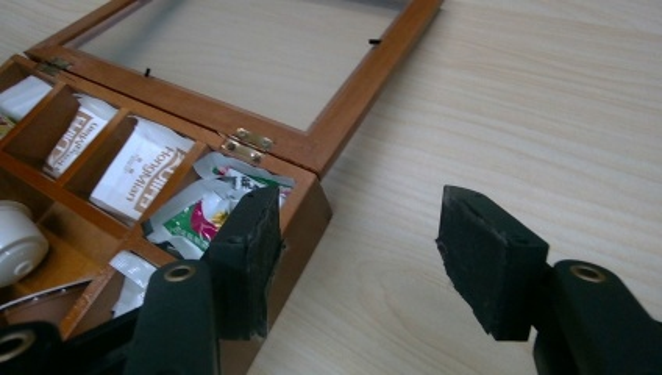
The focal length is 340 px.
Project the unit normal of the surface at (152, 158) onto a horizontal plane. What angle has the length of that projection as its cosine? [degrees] approximately 71°
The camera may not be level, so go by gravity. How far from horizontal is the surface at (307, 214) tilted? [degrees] approximately 90°
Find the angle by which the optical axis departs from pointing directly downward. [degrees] approximately 27°
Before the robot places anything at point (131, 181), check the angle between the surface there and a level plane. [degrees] approximately 7°
